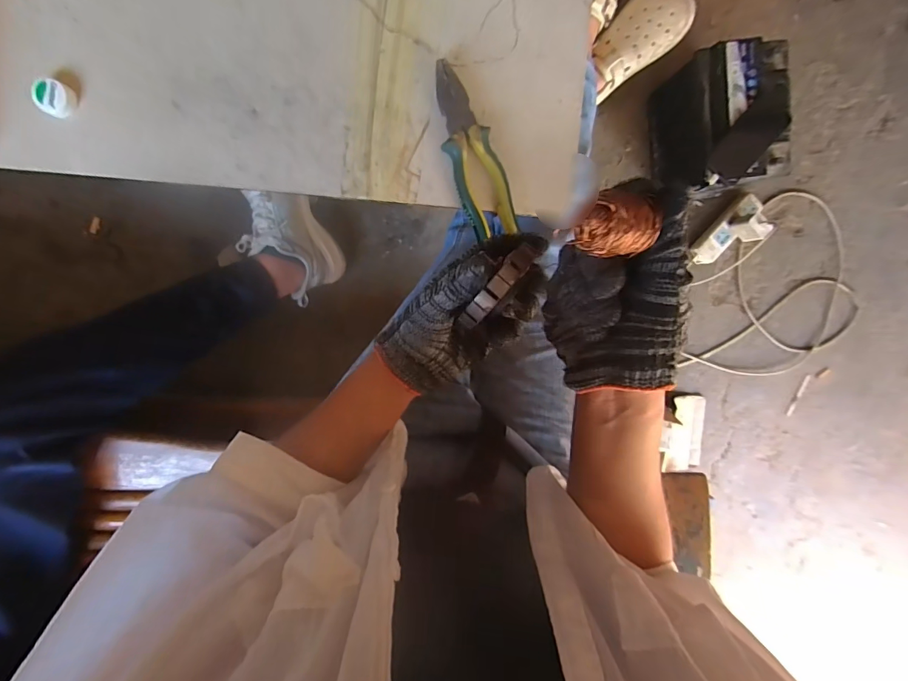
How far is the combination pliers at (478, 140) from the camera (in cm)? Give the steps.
Edge pixels: (443, 59), (505, 233)
True size parallel to the image plane ≈ 19.4 cm
Size in pixels = √((505 - 443)² + (233 - 59)²) = 185 px
Focal length ≈ 410 px
Distance from the camera = focal length · true size / size in pixels = 410 · 19.4 / 185 = 43.0 cm
